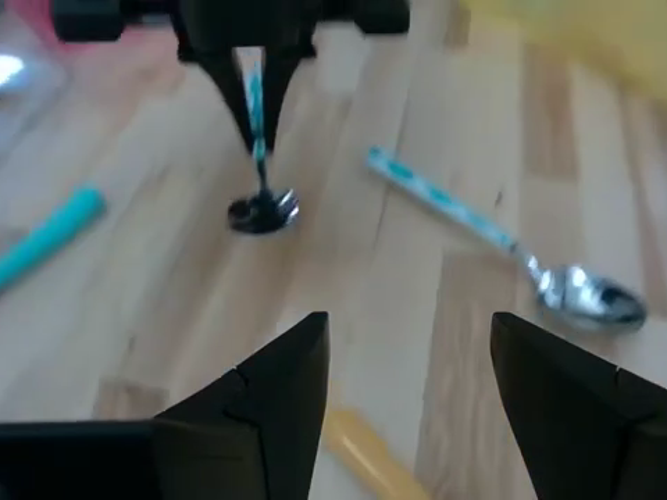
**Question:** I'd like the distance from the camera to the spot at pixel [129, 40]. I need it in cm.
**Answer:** Maybe 44.8 centimeters.

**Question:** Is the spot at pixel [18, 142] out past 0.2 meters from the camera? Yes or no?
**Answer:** yes

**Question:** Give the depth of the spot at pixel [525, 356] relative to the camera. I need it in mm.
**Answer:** Somewhere near 83 millimeters.

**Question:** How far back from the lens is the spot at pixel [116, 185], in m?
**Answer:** It's roughly 0.336 meters from the lens.

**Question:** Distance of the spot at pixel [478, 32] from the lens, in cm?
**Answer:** I'd say 41.5 centimeters.

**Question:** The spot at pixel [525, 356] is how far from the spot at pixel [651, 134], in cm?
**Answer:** approx 33.1 centimeters

